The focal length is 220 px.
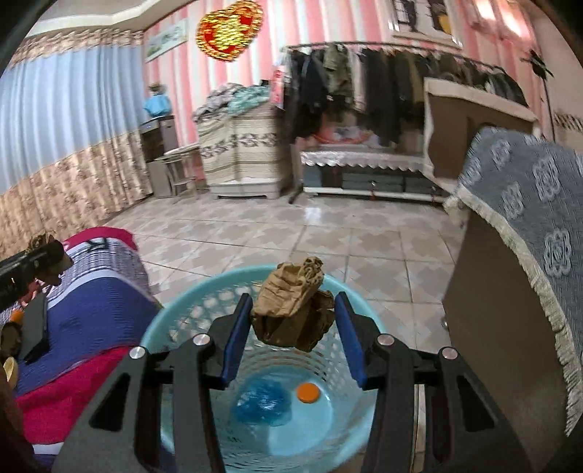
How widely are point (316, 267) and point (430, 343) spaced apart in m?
0.78

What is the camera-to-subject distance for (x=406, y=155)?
150.5cm

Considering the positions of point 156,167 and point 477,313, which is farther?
point 156,167

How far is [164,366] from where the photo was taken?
2.37 inches

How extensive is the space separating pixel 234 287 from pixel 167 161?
257.6 cm

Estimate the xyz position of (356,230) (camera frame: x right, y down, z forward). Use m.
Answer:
(0.400, -0.051, 1.358)

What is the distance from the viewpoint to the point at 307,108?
5.004 ft

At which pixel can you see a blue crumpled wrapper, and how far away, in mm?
(263, 401), 303 mm

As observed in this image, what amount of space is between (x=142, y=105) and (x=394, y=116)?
2.98 meters

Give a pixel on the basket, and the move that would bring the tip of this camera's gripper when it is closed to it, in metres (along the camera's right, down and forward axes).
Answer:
(190,320), offset (-0.129, 0.065, 0.117)

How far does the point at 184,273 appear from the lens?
1.11 meters

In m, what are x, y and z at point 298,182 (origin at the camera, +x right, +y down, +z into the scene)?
(0.062, -0.542, 2.106)

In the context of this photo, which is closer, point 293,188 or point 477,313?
point 477,313

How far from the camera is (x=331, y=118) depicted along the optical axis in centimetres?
166.3

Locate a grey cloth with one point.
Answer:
[528,204]

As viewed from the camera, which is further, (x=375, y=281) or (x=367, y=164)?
(x=367, y=164)

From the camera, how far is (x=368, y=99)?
127.0 centimetres

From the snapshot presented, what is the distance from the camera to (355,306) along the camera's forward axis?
8.70 inches

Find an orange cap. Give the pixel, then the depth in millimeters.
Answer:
(307, 393), 325 millimeters

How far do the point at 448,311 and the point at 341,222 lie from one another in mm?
956

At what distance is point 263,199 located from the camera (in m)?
1.99
